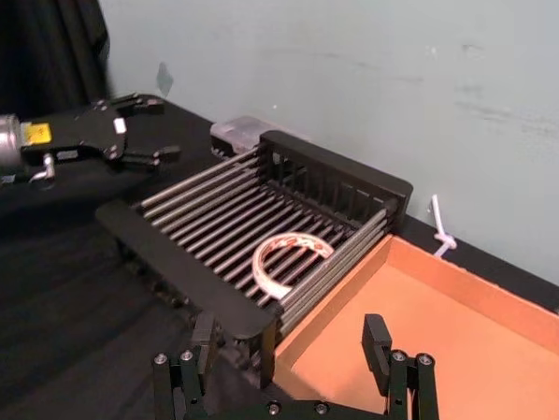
From where this photo was taken, how far away is pixel (259, 192)? Give it in m. A rough figure will do.
=> 0.53
How far away from the viewer does pixel (148, 112) sit? Give it in m. A rough figure will do.
=> 0.44
Depth of pixel (477, 266) from the viewer? Give it in m. A rough figure will do.
=> 0.43
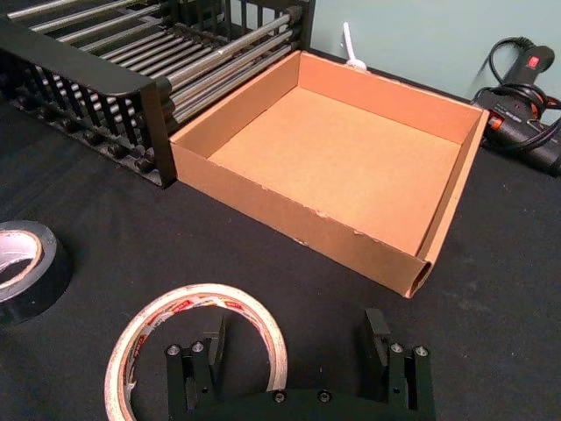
From where this photo was taken, how far away is the white tape at (188, 297)? Give it in m. A rough figure will do.
=> 0.21
How far away from the viewer does pixel (337, 154) sit? Give it in m. A rough figure will do.
=> 0.32
Depth of pixel (106, 369) from the viewer? Give it in m. A rough figure will do.
=> 0.18
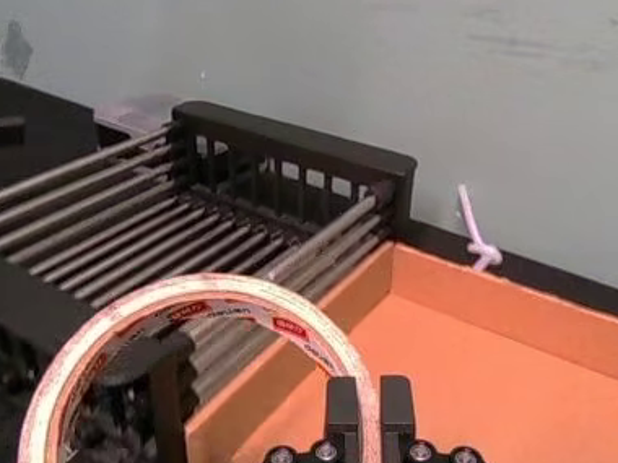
From where this photo was taken, how far away is the black box at (295, 143)? Give it in m. A rough figure will do.
=> 0.46
How far away from the viewer does the brown box at (537, 367) sit? Give it in m. A rough figure will do.
=> 0.38
Depth of the white tape at (213, 294) from the viewer? Give it in m. A rough figure will do.
=> 0.20
